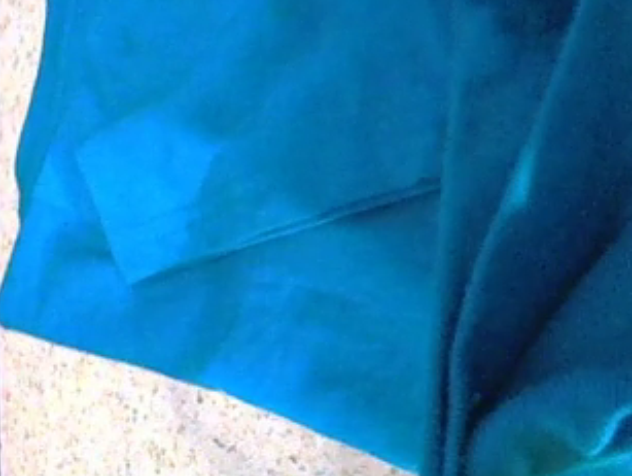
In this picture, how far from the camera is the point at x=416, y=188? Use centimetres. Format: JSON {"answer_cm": 21.3}
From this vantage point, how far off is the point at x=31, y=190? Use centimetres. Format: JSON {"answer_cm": 36.5}
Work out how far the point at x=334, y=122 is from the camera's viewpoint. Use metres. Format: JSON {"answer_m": 0.231}
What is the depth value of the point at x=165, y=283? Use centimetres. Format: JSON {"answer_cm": 30.4}
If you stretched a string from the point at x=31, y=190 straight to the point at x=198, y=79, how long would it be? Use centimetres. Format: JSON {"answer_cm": 13.5}
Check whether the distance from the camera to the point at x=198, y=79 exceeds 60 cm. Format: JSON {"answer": false}
